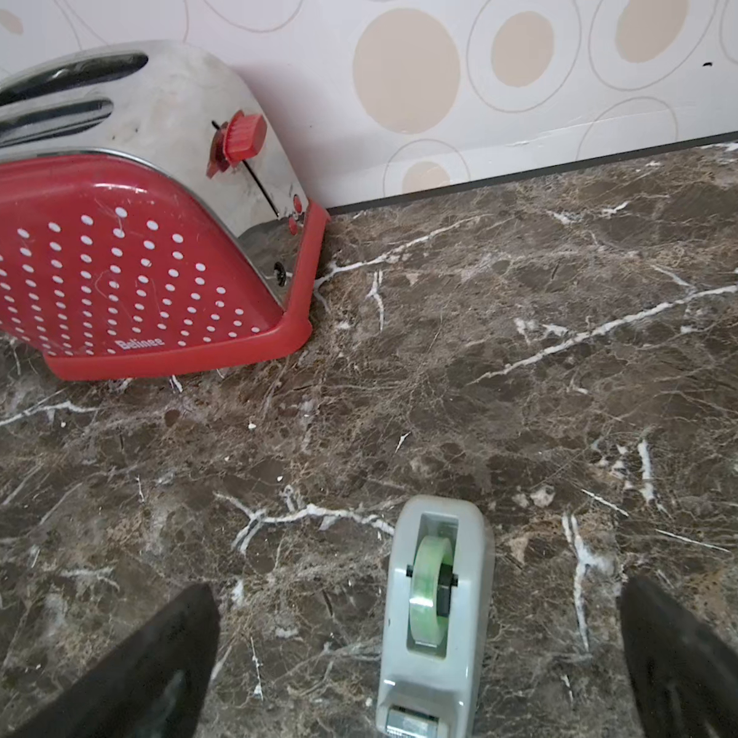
How far across, left or right, is the red polka-dot toaster @ x=85, y=268 from the jaws? (in inches) Format: JSON Positive means right.
Answer:
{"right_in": -9.2}
How far sideways must you move the gripper to be aligned with the tape @ x=438, y=614? (in inches) Format: JSON Use signs: + is right.
Answer:
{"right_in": 0.4}
Going 7 in along the direction the fingers point: short of the tape @ x=438, y=614 still? Format: JSON
Answer:
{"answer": false}
